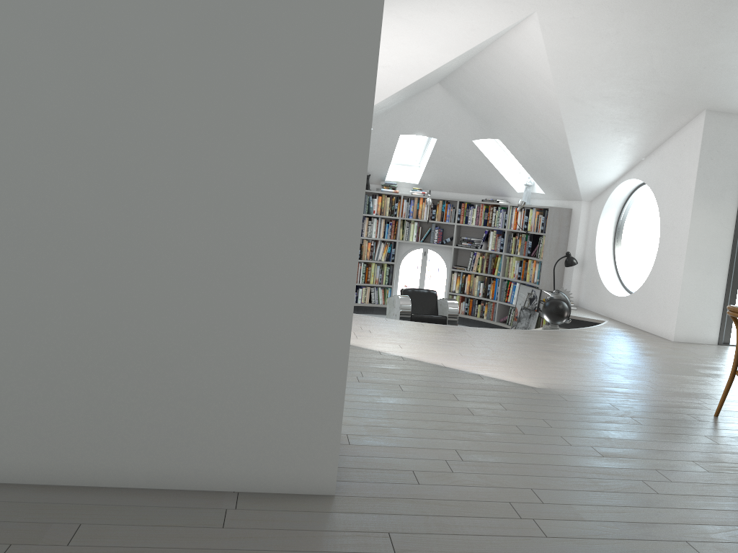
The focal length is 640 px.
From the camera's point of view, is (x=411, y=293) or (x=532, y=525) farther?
(x=411, y=293)

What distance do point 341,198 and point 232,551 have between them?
1232mm

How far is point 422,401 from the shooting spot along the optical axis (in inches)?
148

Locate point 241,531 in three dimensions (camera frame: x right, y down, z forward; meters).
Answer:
(-0.42, 0.91, 2.12)

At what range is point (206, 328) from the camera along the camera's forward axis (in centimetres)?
232

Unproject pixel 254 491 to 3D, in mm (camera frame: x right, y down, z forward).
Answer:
(-432, 881, 2403)

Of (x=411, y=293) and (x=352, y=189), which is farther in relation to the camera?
(x=411, y=293)

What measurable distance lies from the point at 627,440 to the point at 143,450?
249 centimetres

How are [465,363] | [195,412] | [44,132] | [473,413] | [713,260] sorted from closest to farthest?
[44,132] → [195,412] → [473,413] → [465,363] → [713,260]

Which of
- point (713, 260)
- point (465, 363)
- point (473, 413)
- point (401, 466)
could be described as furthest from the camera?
point (713, 260)

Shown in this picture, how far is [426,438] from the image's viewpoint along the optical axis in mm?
3162

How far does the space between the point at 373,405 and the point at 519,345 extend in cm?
255

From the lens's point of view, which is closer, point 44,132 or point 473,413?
point 44,132

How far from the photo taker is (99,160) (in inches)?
87.5

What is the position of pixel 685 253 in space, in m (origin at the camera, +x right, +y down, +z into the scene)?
(3.34, -0.04, 6.74)

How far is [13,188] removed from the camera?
2.19 metres

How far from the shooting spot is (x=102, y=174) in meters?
2.23

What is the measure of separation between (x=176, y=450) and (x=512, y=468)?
1482mm

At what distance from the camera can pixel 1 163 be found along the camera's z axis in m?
2.18

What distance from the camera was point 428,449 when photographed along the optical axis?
3012 mm

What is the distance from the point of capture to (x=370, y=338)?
213 inches

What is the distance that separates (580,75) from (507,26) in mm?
1086

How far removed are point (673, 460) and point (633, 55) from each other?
400 centimetres
